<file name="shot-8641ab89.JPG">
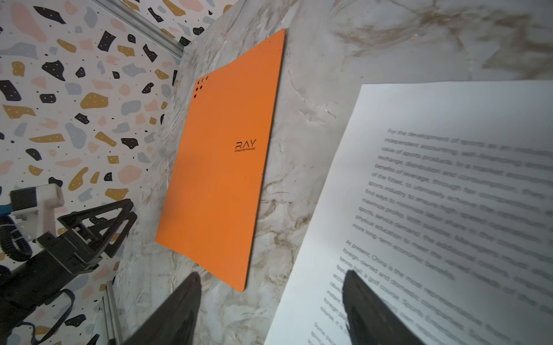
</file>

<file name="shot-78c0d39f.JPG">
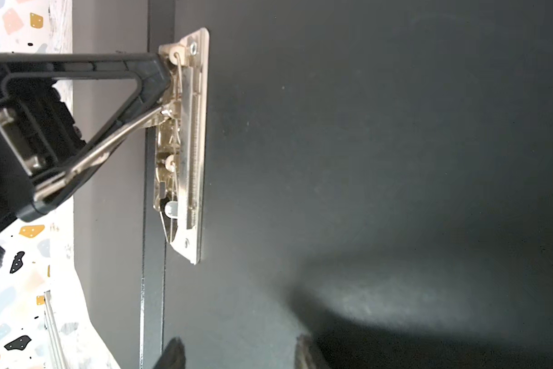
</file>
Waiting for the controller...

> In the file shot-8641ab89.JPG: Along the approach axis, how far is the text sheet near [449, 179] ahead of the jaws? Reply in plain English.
Estimated 3.7 cm.
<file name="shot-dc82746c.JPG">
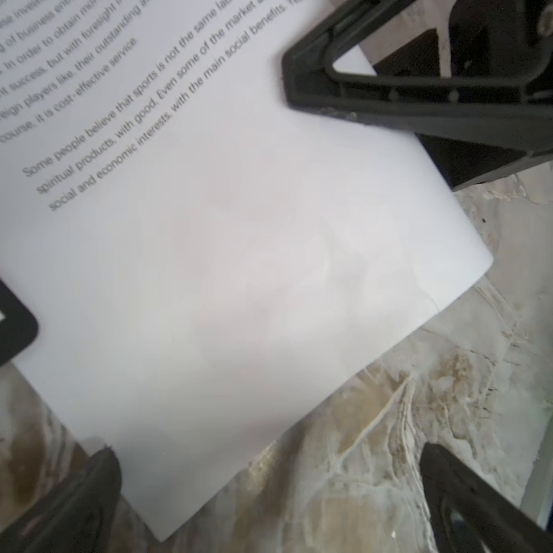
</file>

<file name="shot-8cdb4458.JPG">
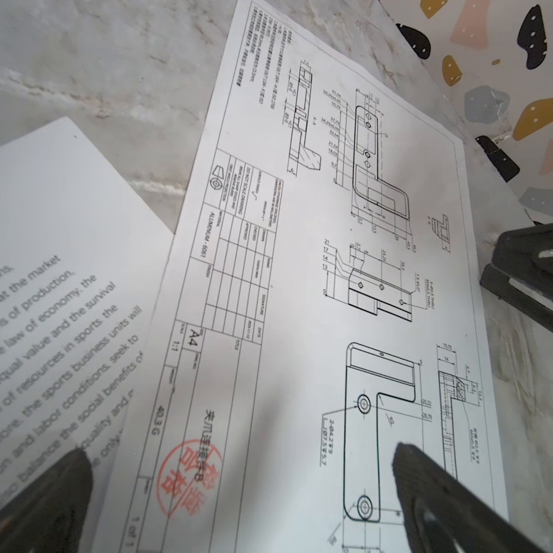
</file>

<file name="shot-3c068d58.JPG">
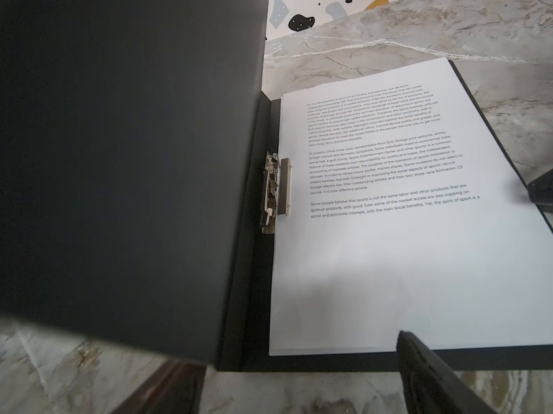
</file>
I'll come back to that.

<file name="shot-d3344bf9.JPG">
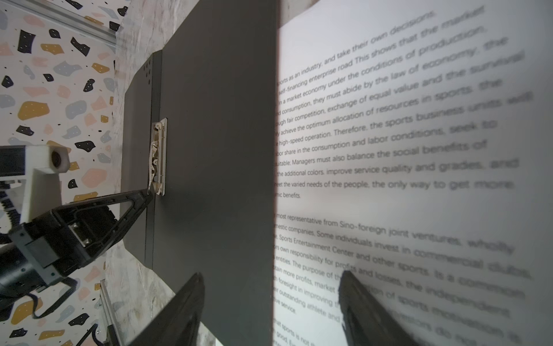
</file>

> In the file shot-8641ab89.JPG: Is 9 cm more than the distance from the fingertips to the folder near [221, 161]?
No
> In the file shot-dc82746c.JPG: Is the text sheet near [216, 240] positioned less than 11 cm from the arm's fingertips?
Yes
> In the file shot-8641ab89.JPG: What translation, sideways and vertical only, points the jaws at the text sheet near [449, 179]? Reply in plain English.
I'd say 10.6 cm right and 3.2 cm up.
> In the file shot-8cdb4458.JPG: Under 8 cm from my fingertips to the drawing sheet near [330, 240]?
No
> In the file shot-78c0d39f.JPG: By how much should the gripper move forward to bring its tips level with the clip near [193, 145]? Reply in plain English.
Roughly 7.3 cm.
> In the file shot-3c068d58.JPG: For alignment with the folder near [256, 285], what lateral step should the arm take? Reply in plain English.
Just about 3.6 cm left.
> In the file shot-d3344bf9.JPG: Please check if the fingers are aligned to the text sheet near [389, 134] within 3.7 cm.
No
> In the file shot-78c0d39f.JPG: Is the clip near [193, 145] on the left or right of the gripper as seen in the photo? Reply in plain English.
Pretty sure it's left.
